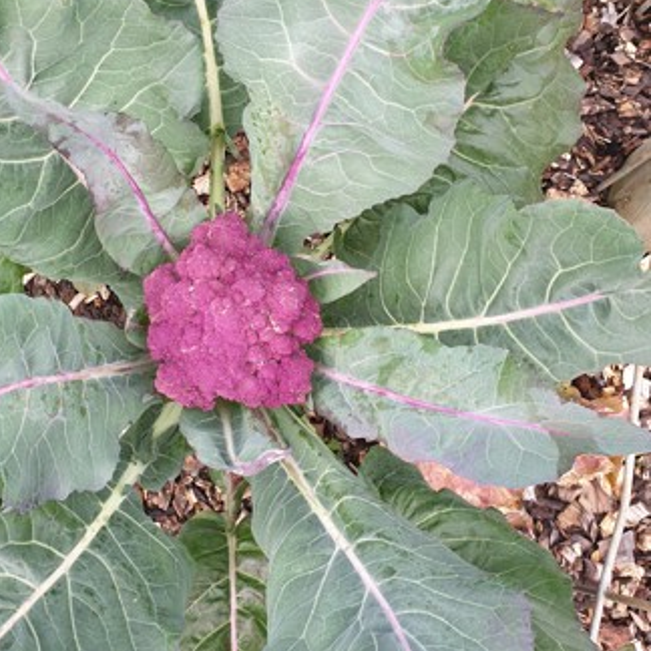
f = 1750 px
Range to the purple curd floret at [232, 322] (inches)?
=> approx. 42.9 inches
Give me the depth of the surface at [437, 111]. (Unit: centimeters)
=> approx. 104.0 centimeters
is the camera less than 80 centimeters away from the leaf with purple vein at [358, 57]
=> no
